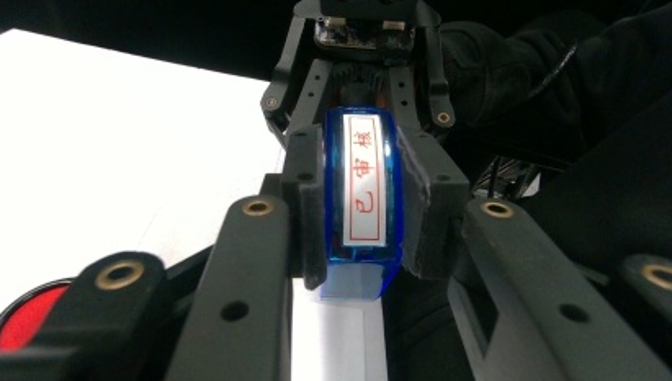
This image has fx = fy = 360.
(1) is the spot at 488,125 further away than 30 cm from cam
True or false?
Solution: true
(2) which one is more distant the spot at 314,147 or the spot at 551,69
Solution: the spot at 551,69
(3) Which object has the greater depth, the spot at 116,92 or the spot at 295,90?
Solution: the spot at 116,92
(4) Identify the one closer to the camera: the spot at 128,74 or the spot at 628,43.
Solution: the spot at 628,43
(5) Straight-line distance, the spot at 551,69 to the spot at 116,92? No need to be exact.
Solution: about 49 cm
